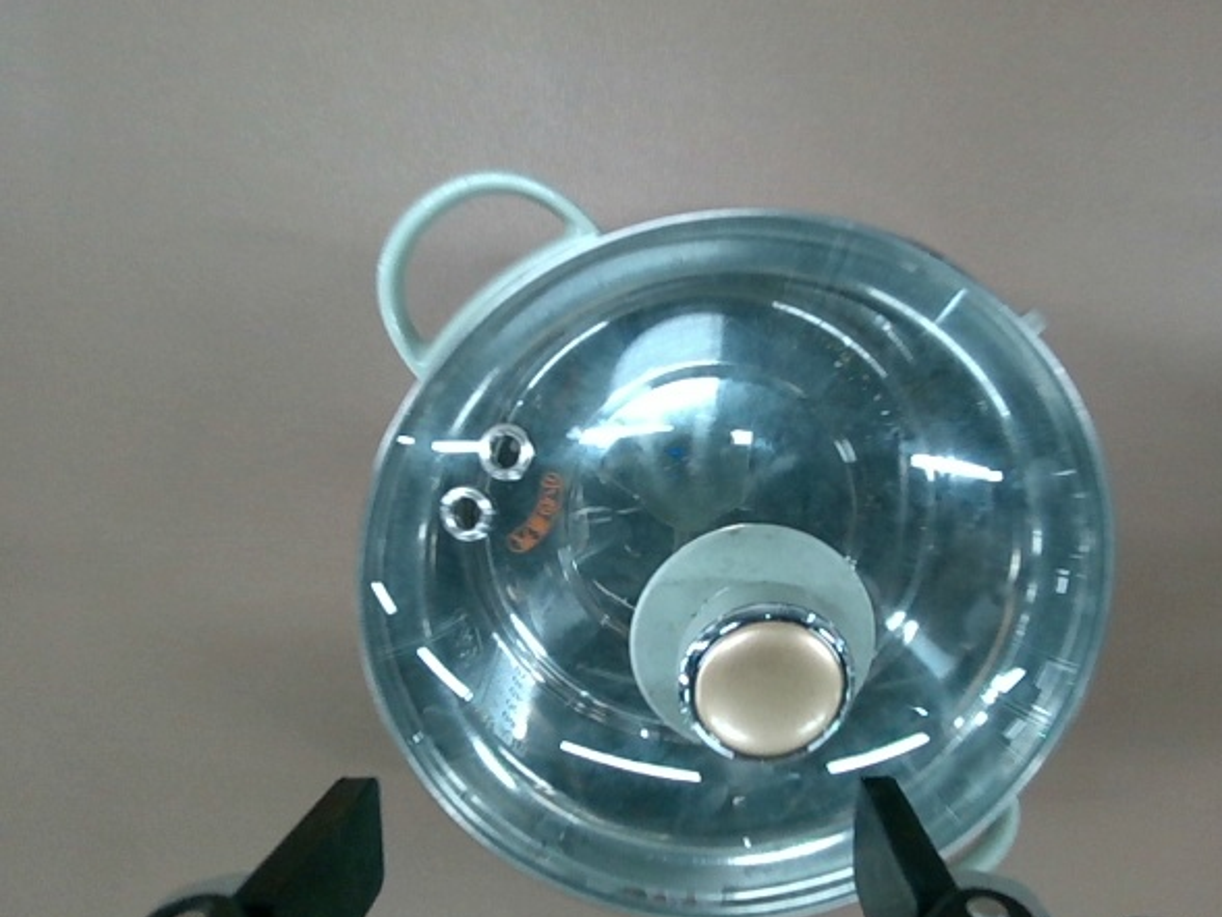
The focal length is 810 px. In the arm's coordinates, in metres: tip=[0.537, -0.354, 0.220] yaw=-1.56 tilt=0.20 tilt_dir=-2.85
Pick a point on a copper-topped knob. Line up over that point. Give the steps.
Copper-topped knob: at (768, 687)
Going straight down, the gripper lands at: (619, 651)
Offset right in the image ~ 0.037 m
Offset up in the image ~ 0.001 m
Image right, in the arm's axes = (cos(yaw), sin(yaw)) = (cos(-1.56), sin(-1.56)) = (0.011, -1.000)
Image up, in the arm's axes = (-sin(yaw), cos(yaw)) = (1.000, 0.011)
Move = offset right * image right + offset up * image up = 0.037 * (0.011, -1.000) + 0.001 * (1.000, 0.011) = (0.001, -0.037) m
New position = tip + move = (0.537, -0.354) + (0.001, -0.037) = (0.538, -0.391) m
Distance to move = sqrt(0.001**2 + (-0.037)**2) = 0.037 m
Already lined up (within 0.02 m)? 0.037 >= 0.02, so no
